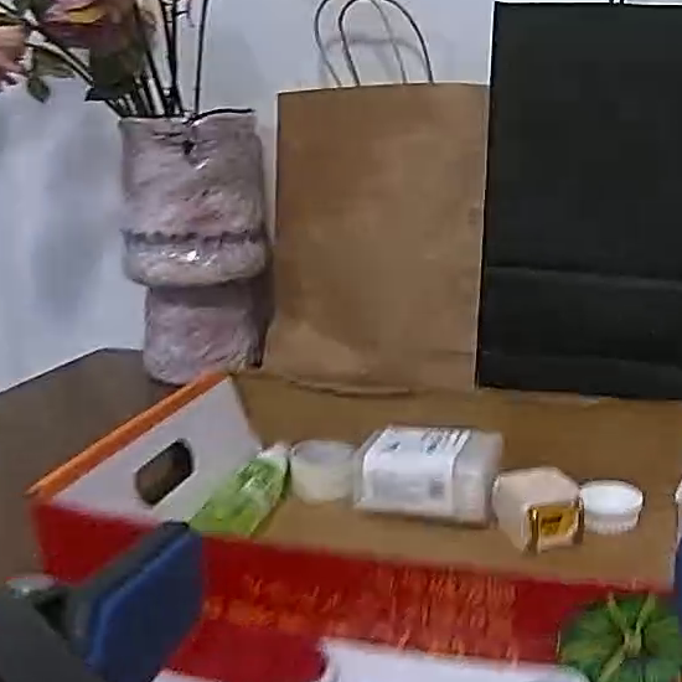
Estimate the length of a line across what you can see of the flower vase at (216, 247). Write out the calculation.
True span ≈ 12.8 cm
Opposite edges: (125, 251), (267, 245)
Apparent span = √((267 - 125)² + (251 - 245)²) = 142 px
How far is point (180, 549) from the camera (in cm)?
12.1
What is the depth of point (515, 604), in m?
0.365
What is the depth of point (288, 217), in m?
0.816
